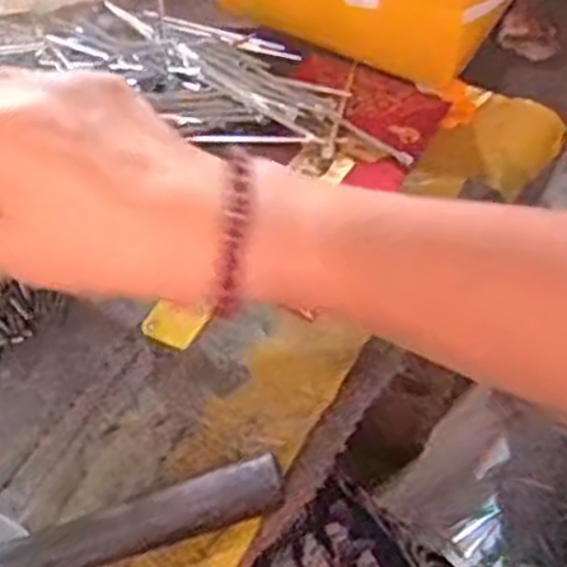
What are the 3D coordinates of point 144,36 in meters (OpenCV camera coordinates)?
(-0.079, -0.141, 0.498)

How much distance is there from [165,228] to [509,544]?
0.776 m

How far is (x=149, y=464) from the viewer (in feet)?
1.193

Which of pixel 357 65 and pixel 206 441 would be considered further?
pixel 357 65

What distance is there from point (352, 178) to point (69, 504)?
8.50 inches

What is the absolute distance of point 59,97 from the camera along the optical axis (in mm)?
313

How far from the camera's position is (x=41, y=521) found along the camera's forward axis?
0.349 meters

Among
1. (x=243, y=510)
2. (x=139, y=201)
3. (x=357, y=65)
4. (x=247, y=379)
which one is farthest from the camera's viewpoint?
(x=357, y=65)

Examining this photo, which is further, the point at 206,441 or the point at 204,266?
the point at 206,441

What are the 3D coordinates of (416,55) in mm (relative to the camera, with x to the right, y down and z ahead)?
(74, -128, 503)

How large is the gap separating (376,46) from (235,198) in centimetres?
24.3

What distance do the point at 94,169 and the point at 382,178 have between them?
0.667 ft

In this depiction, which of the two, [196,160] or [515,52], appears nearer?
[196,160]

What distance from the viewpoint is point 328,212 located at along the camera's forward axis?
321 millimetres

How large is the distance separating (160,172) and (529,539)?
0.795 metres

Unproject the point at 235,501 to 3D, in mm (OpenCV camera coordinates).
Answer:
(-18, 80, 341)

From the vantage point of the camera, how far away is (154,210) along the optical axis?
306 millimetres

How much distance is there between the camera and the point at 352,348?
0.399 m

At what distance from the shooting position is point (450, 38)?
48.7cm

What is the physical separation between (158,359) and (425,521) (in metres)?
0.694

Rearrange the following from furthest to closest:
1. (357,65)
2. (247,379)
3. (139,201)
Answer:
(357,65) > (247,379) > (139,201)

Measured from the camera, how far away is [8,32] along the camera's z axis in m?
0.511

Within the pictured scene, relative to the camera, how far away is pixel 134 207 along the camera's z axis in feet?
1.003
